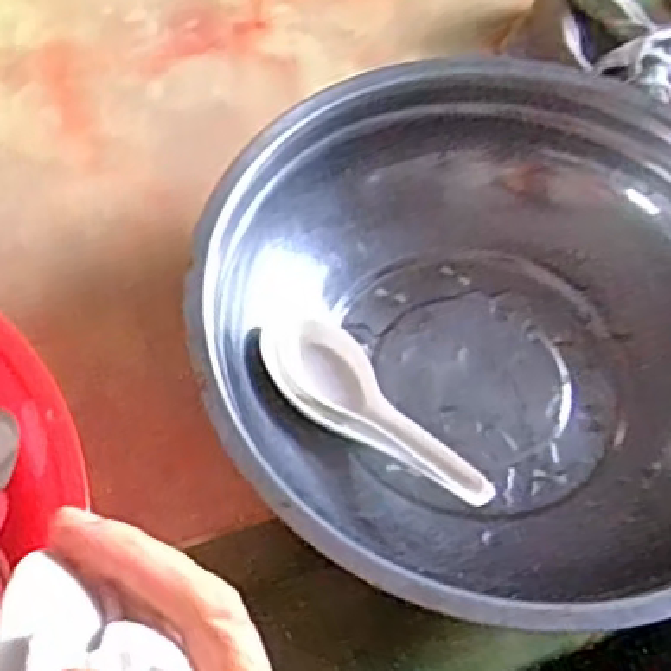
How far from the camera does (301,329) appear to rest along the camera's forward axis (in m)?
0.451

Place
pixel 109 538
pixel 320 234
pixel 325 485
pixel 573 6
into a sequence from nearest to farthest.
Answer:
1. pixel 109 538
2. pixel 325 485
3. pixel 320 234
4. pixel 573 6

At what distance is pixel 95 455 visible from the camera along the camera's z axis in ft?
1.391

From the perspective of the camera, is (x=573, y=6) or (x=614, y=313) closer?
(x=614, y=313)

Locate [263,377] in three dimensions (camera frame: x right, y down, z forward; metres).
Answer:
(-0.033, 0.019, 0.432)

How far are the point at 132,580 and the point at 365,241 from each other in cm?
26.9

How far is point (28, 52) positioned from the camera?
542 mm

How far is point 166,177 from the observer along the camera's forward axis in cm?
50.9

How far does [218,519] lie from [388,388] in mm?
102

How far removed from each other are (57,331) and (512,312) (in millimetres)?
220

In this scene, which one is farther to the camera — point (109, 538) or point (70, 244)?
point (70, 244)

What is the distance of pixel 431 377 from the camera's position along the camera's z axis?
465mm

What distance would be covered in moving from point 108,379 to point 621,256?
0.804ft

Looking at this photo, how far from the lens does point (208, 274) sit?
0.407m

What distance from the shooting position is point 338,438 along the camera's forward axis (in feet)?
1.430

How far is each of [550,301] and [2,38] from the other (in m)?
0.332

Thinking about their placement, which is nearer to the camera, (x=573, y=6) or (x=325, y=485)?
(x=325, y=485)

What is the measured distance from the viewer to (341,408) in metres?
0.440

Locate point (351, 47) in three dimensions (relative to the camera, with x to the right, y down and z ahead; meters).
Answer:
(0.006, -0.160, 0.571)

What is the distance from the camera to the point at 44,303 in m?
0.465

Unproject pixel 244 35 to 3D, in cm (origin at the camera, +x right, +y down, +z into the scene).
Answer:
(-5.4, -16.9, 56.9)

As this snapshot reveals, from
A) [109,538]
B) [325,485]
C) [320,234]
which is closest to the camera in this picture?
[109,538]

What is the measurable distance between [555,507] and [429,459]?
6.5 cm
